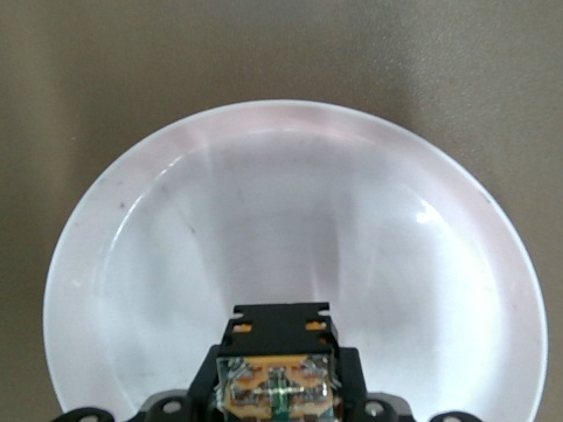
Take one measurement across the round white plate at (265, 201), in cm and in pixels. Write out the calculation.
Actual size ≈ 17.3 cm
Edges: (56, 250), (536, 281)
Size in pixels = √((536 - 56)² + (281 - 250)²) = 481 px
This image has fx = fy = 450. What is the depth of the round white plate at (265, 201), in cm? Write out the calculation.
Depth = focal length × actual size / size in pixels = 450 × 17.3 / 481 = 16.2 cm
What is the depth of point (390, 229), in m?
0.164
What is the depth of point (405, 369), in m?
0.175
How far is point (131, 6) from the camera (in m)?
0.160
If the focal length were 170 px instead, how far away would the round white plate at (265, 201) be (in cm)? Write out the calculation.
Depth = focal length × actual size / size in pixels = 170 × 17.3 / 481 = 6.1 cm
